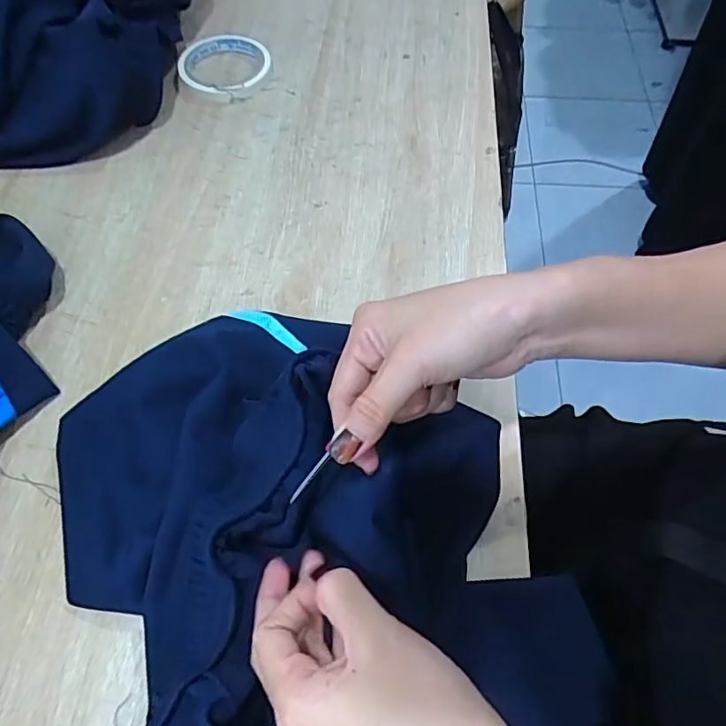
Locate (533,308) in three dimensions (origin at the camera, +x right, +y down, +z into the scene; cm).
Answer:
(8.1, -2.6, 26.5)

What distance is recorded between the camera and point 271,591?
29.3 centimetres

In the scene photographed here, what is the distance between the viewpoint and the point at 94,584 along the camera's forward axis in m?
0.33

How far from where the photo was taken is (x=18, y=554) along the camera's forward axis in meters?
0.34

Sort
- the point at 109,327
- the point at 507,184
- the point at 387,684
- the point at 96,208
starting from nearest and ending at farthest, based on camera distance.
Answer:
the point at 387,684 → the point at 109,327 → the point at 96,208 → the point at 507,184

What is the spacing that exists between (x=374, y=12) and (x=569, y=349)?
0.52 metres

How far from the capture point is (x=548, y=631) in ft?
1.06

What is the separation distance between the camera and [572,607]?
0.33m

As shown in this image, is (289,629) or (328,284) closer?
(289,629)

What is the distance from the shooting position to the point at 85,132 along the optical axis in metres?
0.52

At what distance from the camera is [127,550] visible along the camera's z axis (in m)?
0.33

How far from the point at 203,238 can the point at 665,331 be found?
353 millimetres

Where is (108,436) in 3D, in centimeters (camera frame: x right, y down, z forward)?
(-16.8, 4.9, 36.7)

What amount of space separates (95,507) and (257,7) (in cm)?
57.9

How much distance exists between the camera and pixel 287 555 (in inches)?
12.43

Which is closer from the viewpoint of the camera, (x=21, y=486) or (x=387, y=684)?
(x=387, y=684)

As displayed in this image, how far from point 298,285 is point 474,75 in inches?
12.48

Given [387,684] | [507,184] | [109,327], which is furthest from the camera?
[507,184]

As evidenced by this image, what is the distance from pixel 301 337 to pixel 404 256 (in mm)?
119

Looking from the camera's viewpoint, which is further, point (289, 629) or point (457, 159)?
point (457, 159)

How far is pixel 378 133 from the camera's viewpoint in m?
0.53

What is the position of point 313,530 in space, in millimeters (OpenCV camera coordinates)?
(-28, 96, 320)

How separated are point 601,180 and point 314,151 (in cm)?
134.6
